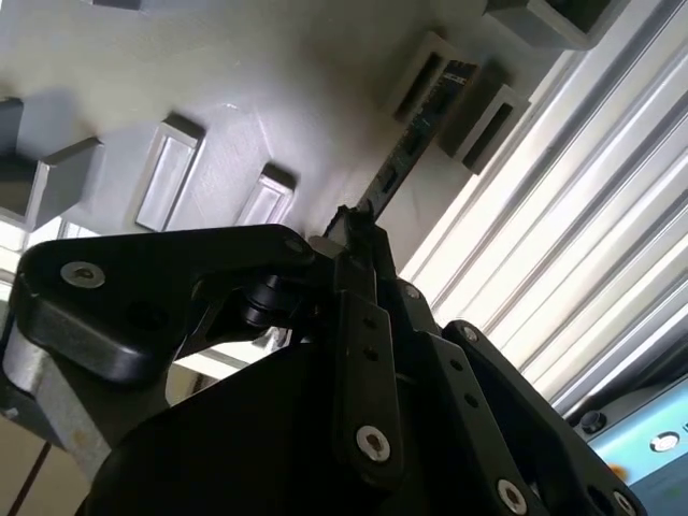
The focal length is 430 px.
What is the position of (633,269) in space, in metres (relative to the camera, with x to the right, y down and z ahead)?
(0.169, 0.007, 0.244)

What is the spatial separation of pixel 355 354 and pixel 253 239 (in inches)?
1.58

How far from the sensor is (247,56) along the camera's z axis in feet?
0.582

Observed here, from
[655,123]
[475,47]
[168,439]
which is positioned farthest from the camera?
[655,123]

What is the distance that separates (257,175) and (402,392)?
0.469 feet

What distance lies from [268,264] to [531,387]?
0.229ft

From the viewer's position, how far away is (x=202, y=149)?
194mm

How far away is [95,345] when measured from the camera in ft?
0.211

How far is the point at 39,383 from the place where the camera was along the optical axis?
0.226 feet

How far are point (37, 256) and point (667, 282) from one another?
0.303m

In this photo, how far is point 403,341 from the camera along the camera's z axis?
0.104 metres

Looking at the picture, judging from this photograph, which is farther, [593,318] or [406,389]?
[593,318]

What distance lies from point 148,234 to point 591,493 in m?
0.099

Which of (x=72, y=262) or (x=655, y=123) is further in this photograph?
(x=655, y=123)

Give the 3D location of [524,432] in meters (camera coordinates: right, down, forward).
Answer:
(0.040, 0.038, 0.092)

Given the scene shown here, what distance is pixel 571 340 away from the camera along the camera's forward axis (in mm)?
268

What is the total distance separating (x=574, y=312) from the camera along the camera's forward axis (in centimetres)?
25.8

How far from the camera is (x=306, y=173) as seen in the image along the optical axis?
7.95 inches

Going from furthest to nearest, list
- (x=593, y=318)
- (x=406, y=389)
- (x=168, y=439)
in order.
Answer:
1. (x=593, y=318)
2. (x=406, y=389)
3. (x=168, y=439)

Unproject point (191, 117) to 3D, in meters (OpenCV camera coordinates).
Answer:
(-0.067, -0.062, 0.188)

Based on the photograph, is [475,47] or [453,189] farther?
[453,189]

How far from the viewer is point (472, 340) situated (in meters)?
0.113

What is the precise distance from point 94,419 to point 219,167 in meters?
0.155
